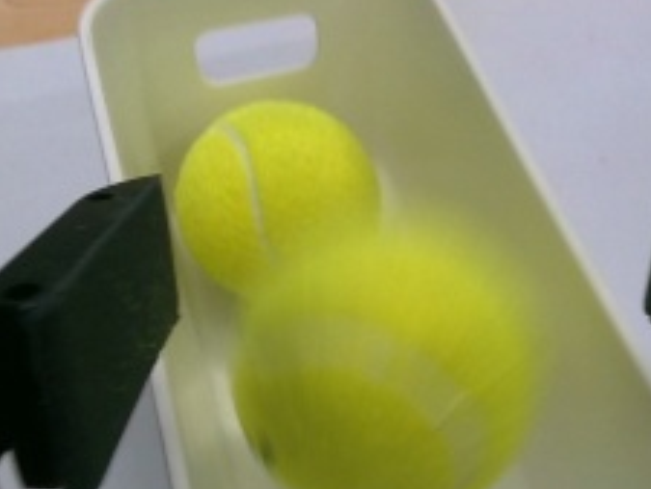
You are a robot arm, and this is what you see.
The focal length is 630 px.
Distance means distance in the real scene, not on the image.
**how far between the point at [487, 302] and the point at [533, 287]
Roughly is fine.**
2 cm

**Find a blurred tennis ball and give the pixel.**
[383, 368]

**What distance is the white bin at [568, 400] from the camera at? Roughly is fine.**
15 cm

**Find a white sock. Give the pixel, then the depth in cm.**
I can't tell, because I don't see any white sock.

